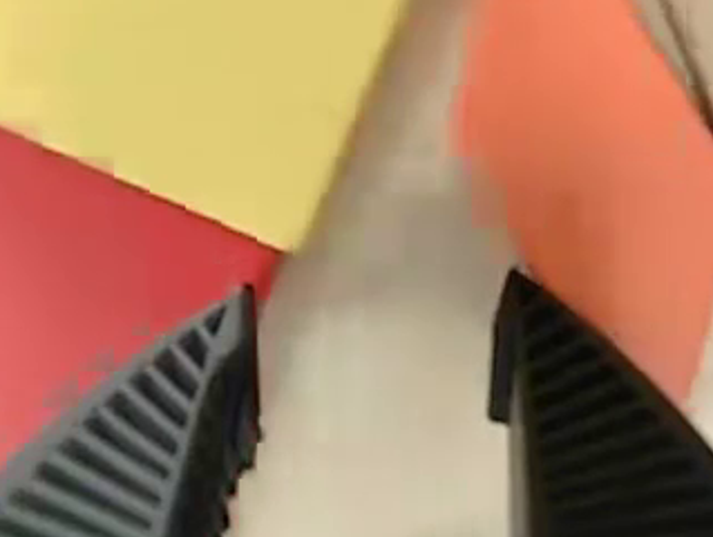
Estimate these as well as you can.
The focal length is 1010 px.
Q1. Give the 3D distance separating the spot at [7, 522] and the spot at [264, 119]. Use millimeters.
A1. 56 mm.

Q2. How far from the camera would you say the spot at [309, 139] is in millimeters?
A2. 125 mm.

Q3. Estimate the camera's range to the spot at [65, 377]. Use millimeters.
A3. 136 mm.

Q4. Looking at this photo, what's the depth of the spot at [338, 493] in millimeters?
A4. 138 mm.

Q5. Find the depth of the spot at [7, 522]. Use millimeters.
A5. 90 mm.

Q6. Let me know the depth of the spot at [264, 119]. Use millimeters.
A6. 124 mm.

Q7. Compute the depth of the spot at [483, 437] in camera coordinates. Use millimeters.
A7. 134 mm.

